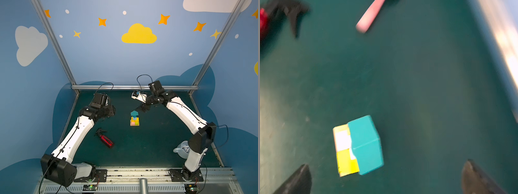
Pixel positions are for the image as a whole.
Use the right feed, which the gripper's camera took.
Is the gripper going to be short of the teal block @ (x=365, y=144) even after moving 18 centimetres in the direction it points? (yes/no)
No.
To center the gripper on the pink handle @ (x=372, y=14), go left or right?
Left.
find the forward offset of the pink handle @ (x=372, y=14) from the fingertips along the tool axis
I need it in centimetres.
34.3 centimetres.
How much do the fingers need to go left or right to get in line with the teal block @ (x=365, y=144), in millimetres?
17 millimetres left.
